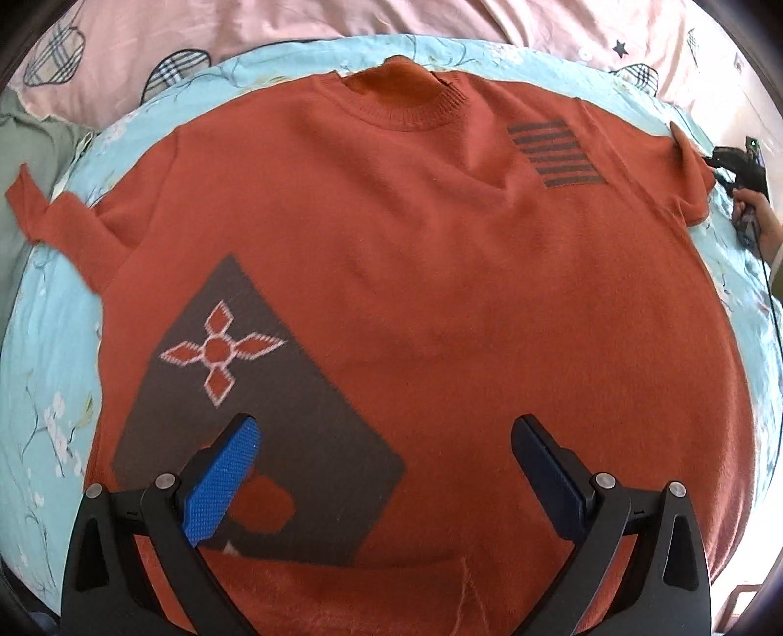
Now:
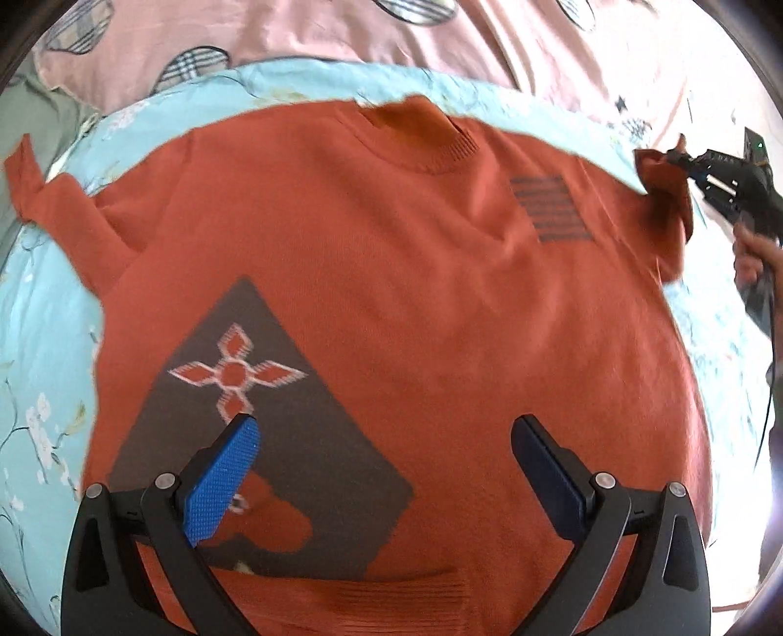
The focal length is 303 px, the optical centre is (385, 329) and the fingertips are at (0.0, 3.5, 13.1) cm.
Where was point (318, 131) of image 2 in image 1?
[300, 107]
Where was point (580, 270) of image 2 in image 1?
[593, 214]
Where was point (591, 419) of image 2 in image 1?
[617, 376]
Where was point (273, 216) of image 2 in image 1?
[256, 194]
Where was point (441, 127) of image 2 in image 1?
[425, 83]
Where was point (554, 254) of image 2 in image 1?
[563, 199]
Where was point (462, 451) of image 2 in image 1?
[462, 418]
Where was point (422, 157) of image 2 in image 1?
[409, 116]
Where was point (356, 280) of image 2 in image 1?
[341, 244]
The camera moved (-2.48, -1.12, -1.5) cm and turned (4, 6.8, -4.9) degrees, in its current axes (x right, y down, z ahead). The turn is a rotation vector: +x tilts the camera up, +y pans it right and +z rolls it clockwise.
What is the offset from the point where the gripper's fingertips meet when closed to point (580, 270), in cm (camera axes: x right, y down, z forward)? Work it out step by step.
Match in image 1: (593, 214)
Lens distortion: too large to triangulate
Depth ~ 22.0 cm
Right of the camera ~ 16.9 cm
Down from the camera ~ -5.1 cm
From the fingertips = (right, down, depth) - fingertips = (16.9, -5.1, 22.0) - (0.0, 3.5, 13.1) = (16.9, -8.6, 8.9) cm
Between the fingers? no
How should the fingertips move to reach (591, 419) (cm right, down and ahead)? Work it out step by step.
Match in image 1: (617, 376)
Lens distortion: noticeable, but triangulation still works here
With the camera's turn undone = (617, 376) rotated by (-4, -6.8, 4.9) degrees = (562, 410)
Shift in x = 562 - 591 = -29 px
Pixels from centre = 562 - 385 = 177 px
Depth = (focal length * move right - pixels from centre * move ahead) / shift = (303 * (-2.48) - 177 * (-1.5)) / (-29) = (-751.44 - (-265.5)) / (-29) = -485.94 / (-29) = 16.8 cm
Right of the camera ~ 14.3 cm
Down from the camera ~ 6.2 cm
From the fingertips = (right, down, depth) - fingertips = (14.3, 6.2, 16.8) - (0.0, 3.5, 13.1) = (14.3, 2.7, 3.7) cm
Between the fingers? no
